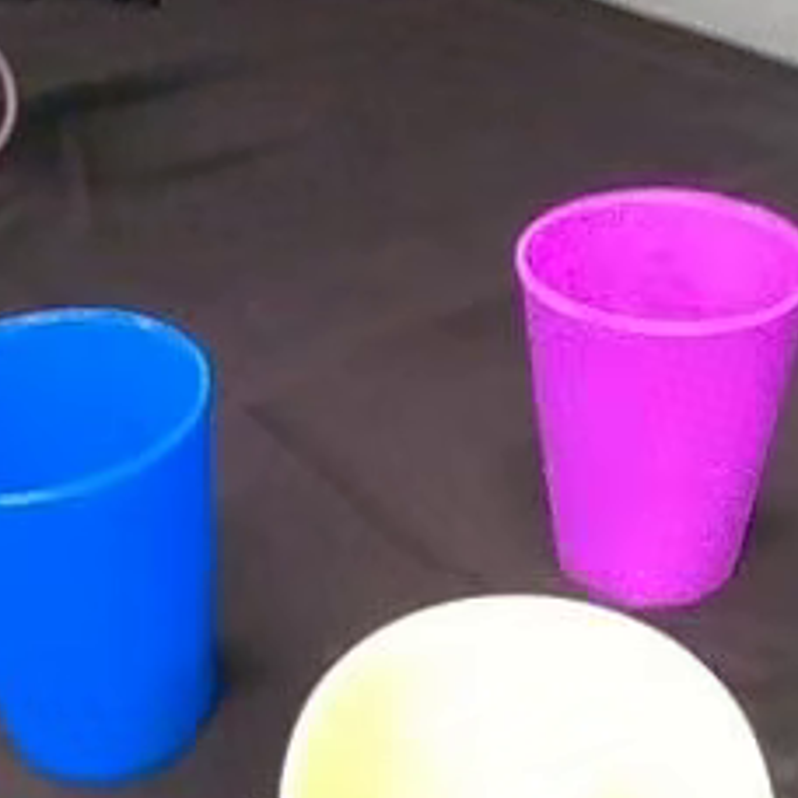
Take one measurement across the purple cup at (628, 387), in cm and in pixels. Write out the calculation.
True size ≈ 5.5 cm
Edges: (528, 360), (775, 428)
Size in pixels = √((775 − 528)² + (428 − 360)²) = 256 px
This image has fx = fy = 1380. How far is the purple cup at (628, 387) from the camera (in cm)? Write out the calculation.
Distance = focal length × true size / size in pixels = 1380 × 5.5 / 256 = 29.6 cm
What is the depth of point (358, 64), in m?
0.64
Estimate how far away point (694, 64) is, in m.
0.62
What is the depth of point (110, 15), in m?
0.71
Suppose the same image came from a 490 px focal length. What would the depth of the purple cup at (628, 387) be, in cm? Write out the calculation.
Distance = focal length × true size / size in pixels = 490 × 5.5 / 256 = 10.5 cm
